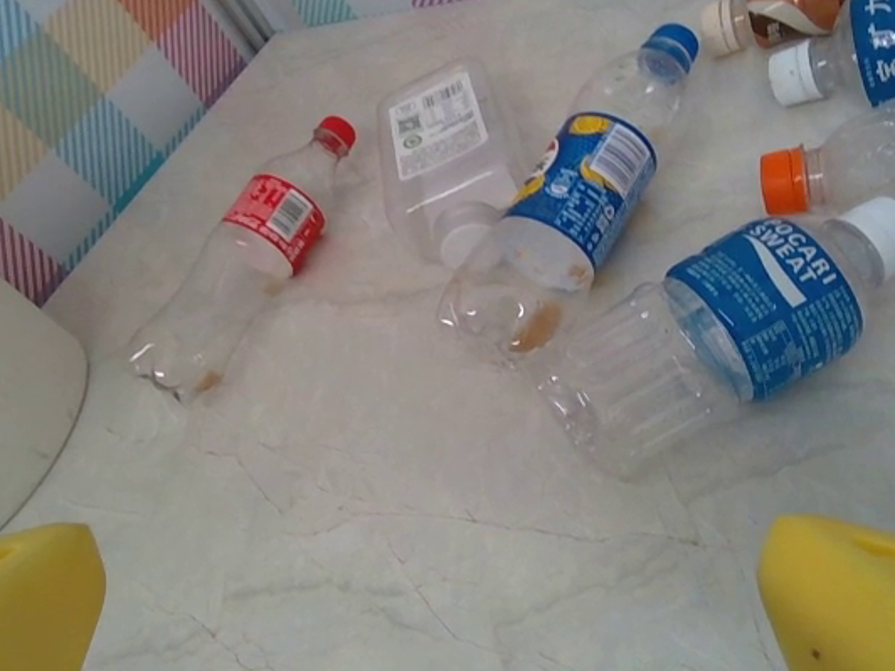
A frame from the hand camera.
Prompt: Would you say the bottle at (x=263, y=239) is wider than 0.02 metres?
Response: yep

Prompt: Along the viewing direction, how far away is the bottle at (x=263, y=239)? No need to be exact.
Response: 0.45 metres

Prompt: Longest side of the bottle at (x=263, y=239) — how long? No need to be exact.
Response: 0.24 metres

